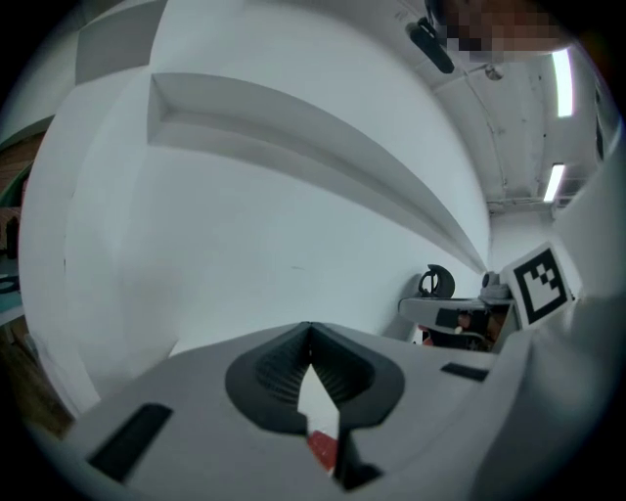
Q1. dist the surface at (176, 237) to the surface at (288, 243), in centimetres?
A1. Close to 31.9 centimetres.

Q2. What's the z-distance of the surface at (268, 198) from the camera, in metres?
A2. It's roughly 0.413 metres from the lens.

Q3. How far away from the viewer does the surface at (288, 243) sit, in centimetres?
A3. Roughly 44.7 centimetres from the viewpoint.

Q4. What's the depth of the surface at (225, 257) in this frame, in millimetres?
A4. Maybe 372 millimetres.

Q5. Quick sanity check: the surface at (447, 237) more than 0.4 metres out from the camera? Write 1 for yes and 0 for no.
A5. 1

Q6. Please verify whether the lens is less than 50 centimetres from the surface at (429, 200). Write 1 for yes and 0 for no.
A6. 0

